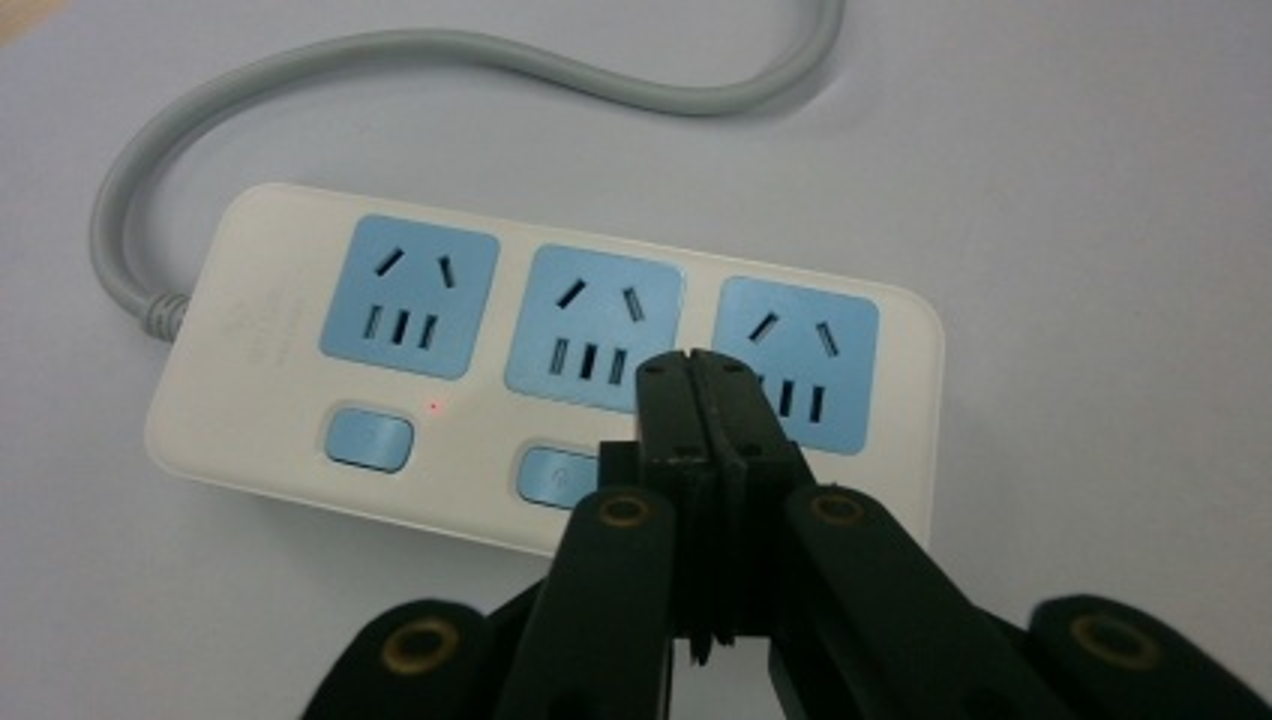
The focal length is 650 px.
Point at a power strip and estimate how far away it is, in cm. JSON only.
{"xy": [412, 346], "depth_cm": 14.1}
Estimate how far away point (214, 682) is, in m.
0.152
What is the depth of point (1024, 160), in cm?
18.1
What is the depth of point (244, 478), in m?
0.136
